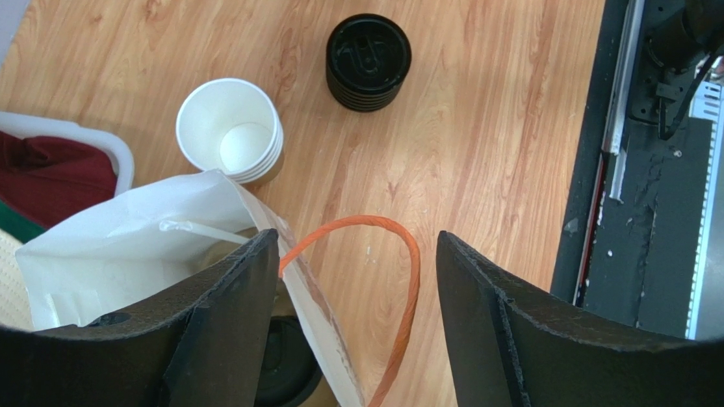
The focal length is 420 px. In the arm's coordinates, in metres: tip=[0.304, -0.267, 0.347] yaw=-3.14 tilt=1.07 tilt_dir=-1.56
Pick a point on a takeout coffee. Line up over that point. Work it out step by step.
Takeout coffee: at (280, 375)
Spot straight below the gripper: (362, 266)
Offset right in the picture ≈ -0.066 m
Offset up in the picture ≈ -0.092 m
Picture right, in the arm's axes = (cos(yaw), sin(yaw)) = (cos(-3.14), sin(-3.14)) = (-1.000, -0.002)
Picture up, in the arm's axes = (-sin(yaw), cos(yaw)) = (0.002, -1.000)
Move = offset right · picture right + offset up · picture up = -0.066 · (-1.000, -0.002) + (-0.092) · (0.002, -1.000) = (0.066, 0.092) m
Goal = tip + move = (0.304, -0.267) + (0.066, 0.092) = (0.370, -0.175) m
Distance to move = √(0.066² + 0.092²) = 0.113 m
Lined up to begin with (within 0.02 m)? 0.113 ≥ 0.02, so no
